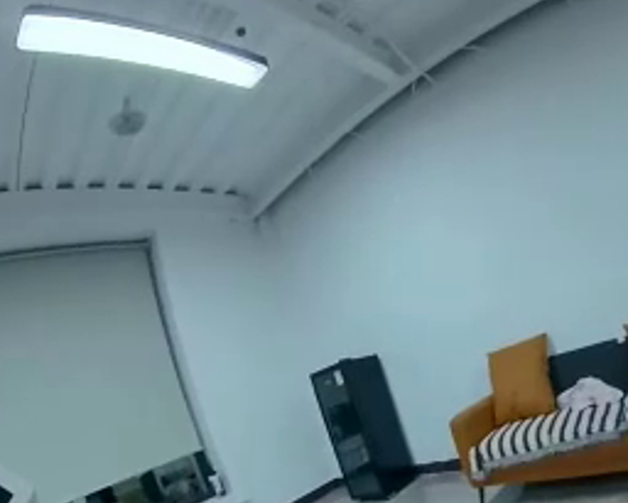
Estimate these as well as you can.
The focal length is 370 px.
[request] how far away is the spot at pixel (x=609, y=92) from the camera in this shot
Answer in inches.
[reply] 66.4 inches from the camera.
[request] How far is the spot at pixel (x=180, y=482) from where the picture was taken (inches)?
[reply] 100.6 inches from the camera.
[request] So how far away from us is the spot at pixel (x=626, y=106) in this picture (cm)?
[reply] Looks like 160.4 centimetres.
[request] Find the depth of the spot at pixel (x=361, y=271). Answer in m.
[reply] 2.904 metres.
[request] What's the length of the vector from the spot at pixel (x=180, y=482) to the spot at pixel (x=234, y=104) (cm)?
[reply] Roughly 268.4 centimetres in a straight line.
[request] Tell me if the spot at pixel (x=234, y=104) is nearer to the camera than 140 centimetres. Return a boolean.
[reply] false
